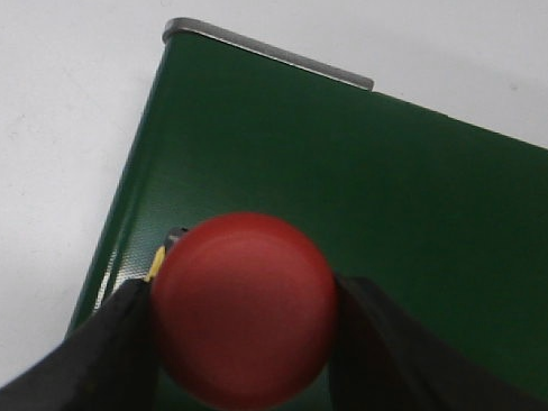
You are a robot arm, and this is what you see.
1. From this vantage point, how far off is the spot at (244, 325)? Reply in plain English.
That's 0.109 m.
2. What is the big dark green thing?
A tray or shallow box
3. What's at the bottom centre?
It's a smooth, round red object in front of dark gripper parts.
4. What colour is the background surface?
The background surface is a pale greyish white.
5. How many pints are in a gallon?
Eight pints
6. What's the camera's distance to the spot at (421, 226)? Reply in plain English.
It's roughly 0.205 m from the lens.
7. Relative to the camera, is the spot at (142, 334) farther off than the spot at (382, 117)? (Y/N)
N.
